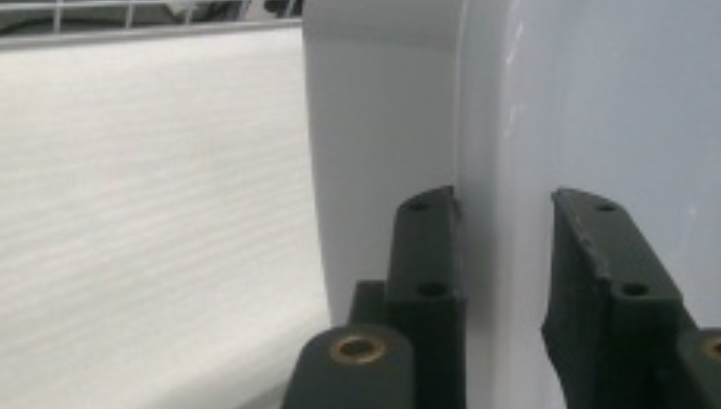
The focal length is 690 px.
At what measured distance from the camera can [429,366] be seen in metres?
0.078

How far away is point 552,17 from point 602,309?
51 millimetres

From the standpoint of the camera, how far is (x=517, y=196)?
0.106m

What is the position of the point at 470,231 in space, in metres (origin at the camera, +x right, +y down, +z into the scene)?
(0.018, 0.004, 0.109)

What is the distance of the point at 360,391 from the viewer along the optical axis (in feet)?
0.213

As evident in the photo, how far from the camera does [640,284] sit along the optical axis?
7.5 centimetres

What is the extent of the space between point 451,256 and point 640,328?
0.026 m

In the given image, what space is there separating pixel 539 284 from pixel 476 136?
0.028 metres

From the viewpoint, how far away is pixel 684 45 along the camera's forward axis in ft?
0.462

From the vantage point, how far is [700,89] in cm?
14.9

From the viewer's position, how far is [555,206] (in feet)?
0.340

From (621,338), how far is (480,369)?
4.6 cm

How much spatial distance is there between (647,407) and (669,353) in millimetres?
10

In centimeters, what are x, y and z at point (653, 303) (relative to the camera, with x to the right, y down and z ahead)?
(3.3, 1.1, 7.2)

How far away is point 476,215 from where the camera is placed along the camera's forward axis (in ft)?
0.355

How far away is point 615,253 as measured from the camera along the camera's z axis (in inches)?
3.28

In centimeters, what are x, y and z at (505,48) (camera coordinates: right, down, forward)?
(2.2, -2.3, 10.3)

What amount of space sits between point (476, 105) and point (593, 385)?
47 mm
